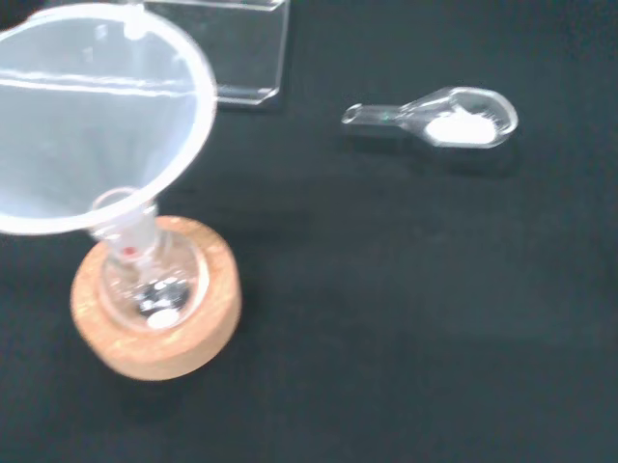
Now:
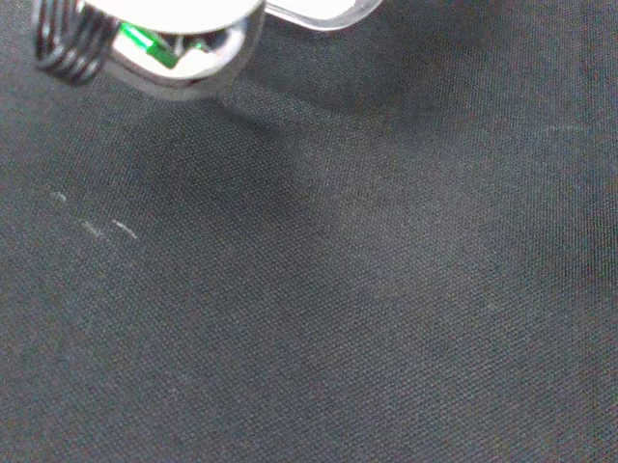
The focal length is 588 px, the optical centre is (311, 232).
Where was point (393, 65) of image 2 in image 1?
[515, 163]
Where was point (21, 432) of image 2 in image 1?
[432, 298]
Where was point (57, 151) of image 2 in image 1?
[407, 212]
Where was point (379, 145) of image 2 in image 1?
[519, 194]
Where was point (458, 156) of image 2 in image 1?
[549, 194]
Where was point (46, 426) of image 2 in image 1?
[439, 296]
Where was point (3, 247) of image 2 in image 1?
[403, 245]
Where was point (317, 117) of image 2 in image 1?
[492, 187]
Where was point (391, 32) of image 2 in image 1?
[511, 149]
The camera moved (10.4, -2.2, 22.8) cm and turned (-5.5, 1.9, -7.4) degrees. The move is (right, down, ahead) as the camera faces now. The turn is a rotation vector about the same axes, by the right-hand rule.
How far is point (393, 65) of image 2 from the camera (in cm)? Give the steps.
Same point in image 1: (515, 163)
Lens distortion: small
Without the rotation = (515, 163) rotated by (5.5, -1.9, 7.4) degrees = (507, 132)
Disparity in x = 507 - 393 = 114 px
Pixels from centre = 507 - 311 = 196 px
Depth = (focal length * move right - pixels from centre * move ahead) / disparity = (588 * 10.4 - 196 * 22.8) / 114 = (6115.2 - 4468.8) / 114 = 1646.4 / 114 = 14.4 cm
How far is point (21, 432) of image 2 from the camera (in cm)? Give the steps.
Same point in image 1: (432, 298)
Lens distortion: small
Without the rotation = (432, 298) rotated by (5.5, -1.9, 7.4) degrees = (405, 255)
Disparity in x = 405 - 21 = 384 px
Pixels from centre = 405 - 311 = 94 px
Depth = (focal length * move right - pixels from centre * move ahead) / disparity = (588 * 10.4 - 94 * 22.8) / 384 = (6115.2 - 2143.2) / 384 = 3972 / 384 = 10.3 cm
